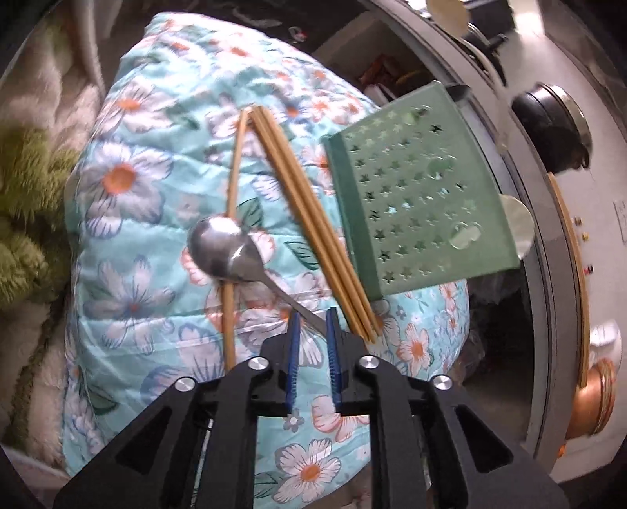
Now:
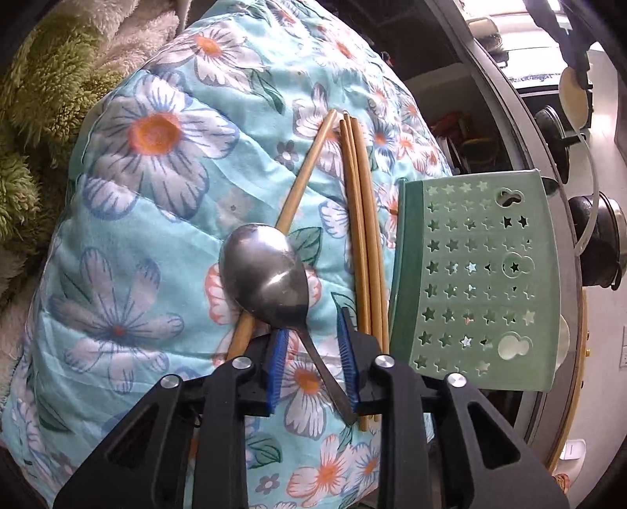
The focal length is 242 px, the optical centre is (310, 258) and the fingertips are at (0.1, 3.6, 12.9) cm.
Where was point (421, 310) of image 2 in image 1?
[372, 234]
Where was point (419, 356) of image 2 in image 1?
[385, 272]
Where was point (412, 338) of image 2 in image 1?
[374, 260]
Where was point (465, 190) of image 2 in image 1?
[377, 124]
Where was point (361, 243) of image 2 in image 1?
[296, 198]
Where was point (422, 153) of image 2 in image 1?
[340, 108]
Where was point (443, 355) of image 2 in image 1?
[404, 264]
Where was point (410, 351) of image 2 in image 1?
[376, 272]
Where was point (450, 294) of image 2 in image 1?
[391, 212]
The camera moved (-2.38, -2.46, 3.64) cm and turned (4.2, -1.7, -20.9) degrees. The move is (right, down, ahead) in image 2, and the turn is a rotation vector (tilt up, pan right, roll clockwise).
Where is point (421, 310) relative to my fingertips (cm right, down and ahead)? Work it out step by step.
Match in image 1: (372, 234)
Lens distortion: too large to triangulate
Depth ≈ 17.0 cm
Right of the camera ≈ 8.6 cm
Down from the camera ≈ 4.0 cm
Offset = (right, down, depth) - fingertips = (8.6, 4.0, 17.0) - (0.1, 3.6, 12.9) = (8.5, 0.4, 4.1) cm
Between the fingers? no
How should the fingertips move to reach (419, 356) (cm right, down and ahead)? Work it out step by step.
Match in image 1: (385, 272)
Lens distortion: too large to triangulate
Depth ≈ 15.9 cm
Right of the camera ≈ 8.3 cm
Down from the camera ≈ 7.4 cm
Offset = (right, down, depth) - fingertips = (8.3, 7.4, 15.9) - (0.1, 3.6, 12.9) = (8.2, 3.8, 3.0) cm
Between the fingers? no
